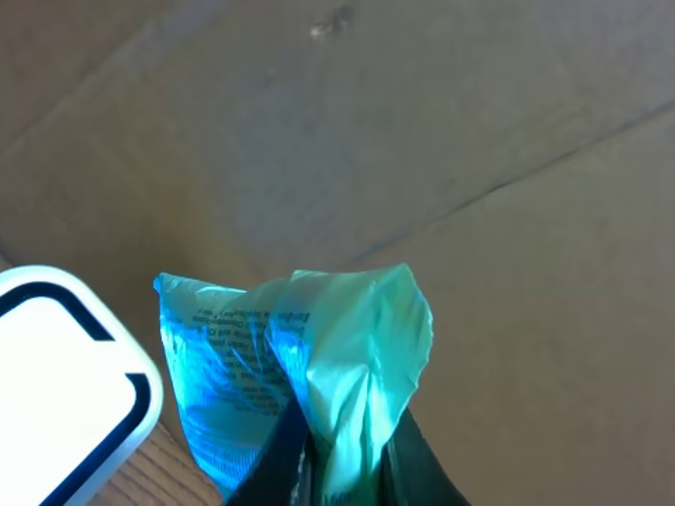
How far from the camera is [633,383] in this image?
242 mm

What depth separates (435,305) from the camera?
244 mm

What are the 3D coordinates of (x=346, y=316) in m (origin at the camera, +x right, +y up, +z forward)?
(0.002, -0.011, 0.082)

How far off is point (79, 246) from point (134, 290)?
0.040 m

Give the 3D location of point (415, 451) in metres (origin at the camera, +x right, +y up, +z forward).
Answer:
(0.012, -0.030, 0.068)

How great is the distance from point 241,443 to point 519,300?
0.172 meters

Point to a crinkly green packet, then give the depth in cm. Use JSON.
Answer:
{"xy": [324, 345], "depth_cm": 7.9}

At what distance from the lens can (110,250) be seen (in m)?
0.266

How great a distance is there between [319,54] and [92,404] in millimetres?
174

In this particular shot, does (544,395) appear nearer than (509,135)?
No

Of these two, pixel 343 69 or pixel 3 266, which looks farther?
pixel 3 266

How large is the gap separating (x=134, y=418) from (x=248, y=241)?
0.331 ft

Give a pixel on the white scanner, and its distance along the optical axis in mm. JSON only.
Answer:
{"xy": [28, 387], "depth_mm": 169}

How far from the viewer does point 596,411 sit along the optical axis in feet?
0.835

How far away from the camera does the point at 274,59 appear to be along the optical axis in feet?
0.671

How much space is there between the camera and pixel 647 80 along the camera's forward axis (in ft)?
0.593

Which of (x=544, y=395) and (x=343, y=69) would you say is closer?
(x=343, y=69)

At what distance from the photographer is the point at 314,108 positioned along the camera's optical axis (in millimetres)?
211

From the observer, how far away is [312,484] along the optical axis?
2.89 inches
